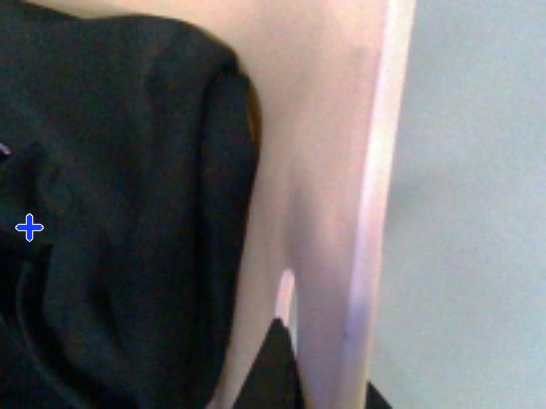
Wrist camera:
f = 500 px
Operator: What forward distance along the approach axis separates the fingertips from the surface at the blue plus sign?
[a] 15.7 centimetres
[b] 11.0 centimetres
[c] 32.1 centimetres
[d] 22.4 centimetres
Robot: b
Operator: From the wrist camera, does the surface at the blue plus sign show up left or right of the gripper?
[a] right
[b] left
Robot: b
